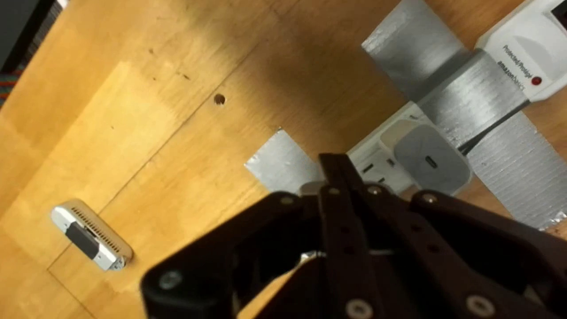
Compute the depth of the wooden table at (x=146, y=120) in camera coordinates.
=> 0.295 m
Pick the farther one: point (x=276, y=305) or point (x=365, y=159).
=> point (x=365, y=159)
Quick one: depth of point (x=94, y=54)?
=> 0.292 m
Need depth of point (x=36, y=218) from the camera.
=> 0.362 m
